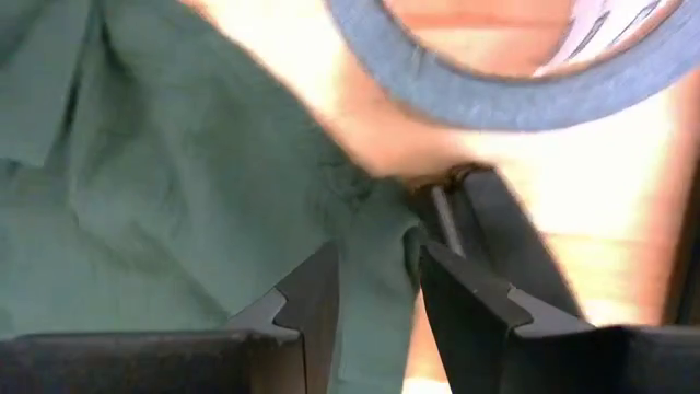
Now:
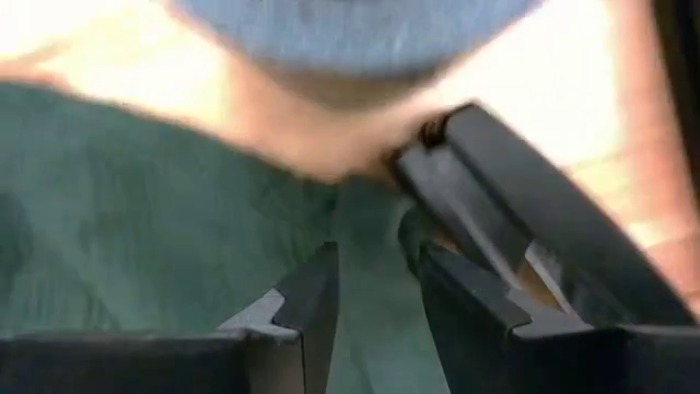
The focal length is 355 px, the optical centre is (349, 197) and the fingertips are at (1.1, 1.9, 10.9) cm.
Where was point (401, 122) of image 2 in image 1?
[445, 149]
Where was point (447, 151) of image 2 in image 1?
[462, 199]
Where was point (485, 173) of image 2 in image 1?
[481, 225]
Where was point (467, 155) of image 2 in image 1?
[473, 209]
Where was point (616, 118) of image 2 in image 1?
[634, 213]
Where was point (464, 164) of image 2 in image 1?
[471, 213]
